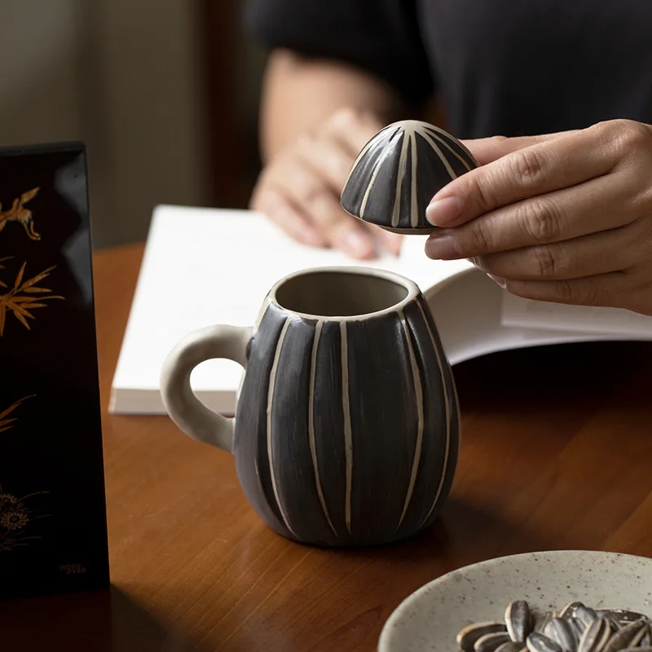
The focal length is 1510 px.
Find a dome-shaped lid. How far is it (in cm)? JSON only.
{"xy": [403, 175], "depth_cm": 62.9}
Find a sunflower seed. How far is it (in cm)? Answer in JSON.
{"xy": [518, 620], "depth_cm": 58.4}
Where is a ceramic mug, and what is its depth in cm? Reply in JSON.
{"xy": [332, 406], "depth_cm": 63.6}
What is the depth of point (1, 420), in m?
0.60
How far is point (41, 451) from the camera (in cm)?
61.2
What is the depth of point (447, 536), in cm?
68.5
